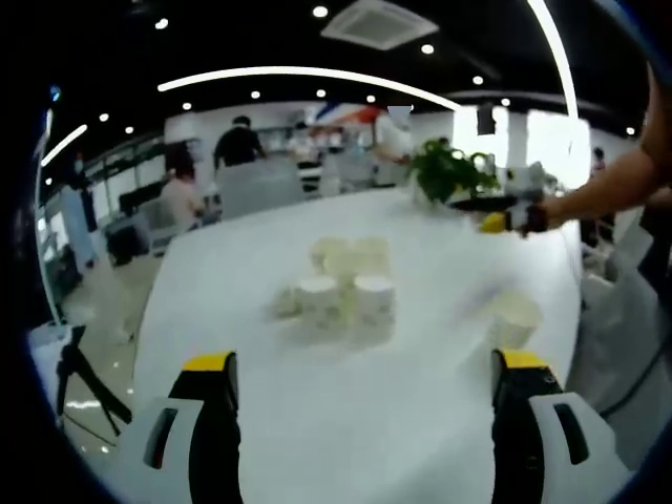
Q: What's the range from the camera to the plant at pixel [446, 167]?
A) 703 millimeters
B) 1393 millimeters
C) 355 millimeters
A: A
Q: If I'm looking through this camera, how far away is the long white table at pixel [261, 420]?
A) 363 millimeters
B) 46 millimeters
C) 91 millimeters
D) 182 millimeters
A: D
Q: Out of pixel [242, 416] and pixel [165, 238], which is closer in?
A) pixel [242, 416]
B) pixel [165, 238]
A: A
